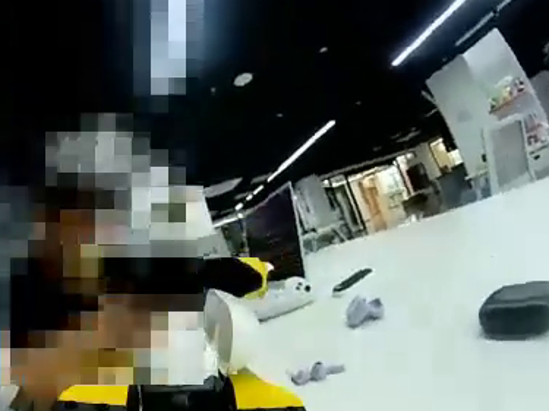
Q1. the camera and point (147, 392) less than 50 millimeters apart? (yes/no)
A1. No.

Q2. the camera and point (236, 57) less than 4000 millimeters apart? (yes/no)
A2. Yes.

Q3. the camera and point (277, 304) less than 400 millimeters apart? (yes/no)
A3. No.

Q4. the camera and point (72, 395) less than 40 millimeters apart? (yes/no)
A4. No.

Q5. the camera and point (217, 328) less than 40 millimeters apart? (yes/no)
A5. No.

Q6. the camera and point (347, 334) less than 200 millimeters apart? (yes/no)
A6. No.

